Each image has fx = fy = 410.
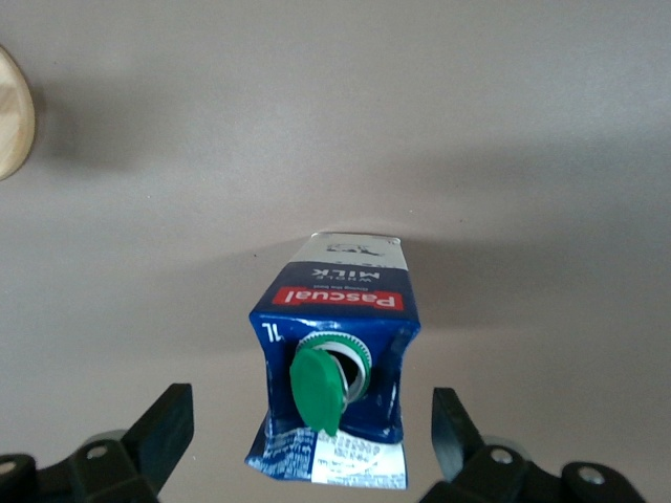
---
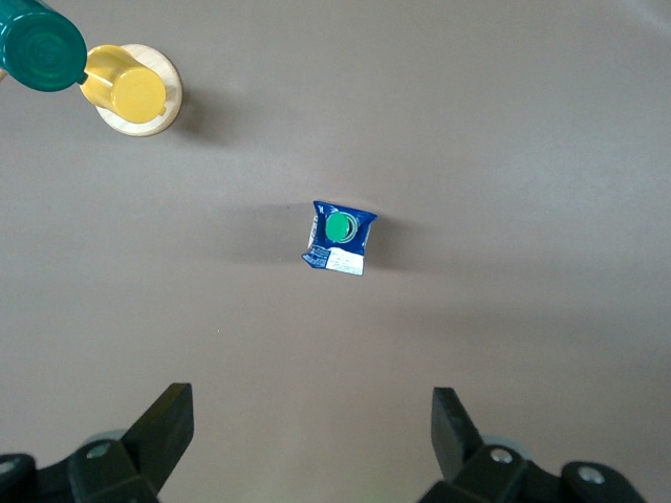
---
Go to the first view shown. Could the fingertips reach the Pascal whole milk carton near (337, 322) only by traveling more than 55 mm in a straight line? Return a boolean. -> False
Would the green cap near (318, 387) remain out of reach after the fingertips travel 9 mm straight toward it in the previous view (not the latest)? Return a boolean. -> True
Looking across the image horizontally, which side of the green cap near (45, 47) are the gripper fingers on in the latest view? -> Right.
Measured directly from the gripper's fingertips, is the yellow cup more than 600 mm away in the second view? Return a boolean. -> False
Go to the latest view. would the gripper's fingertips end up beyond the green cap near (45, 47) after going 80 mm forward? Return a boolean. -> False
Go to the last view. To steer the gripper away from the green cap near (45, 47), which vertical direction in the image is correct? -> Down.
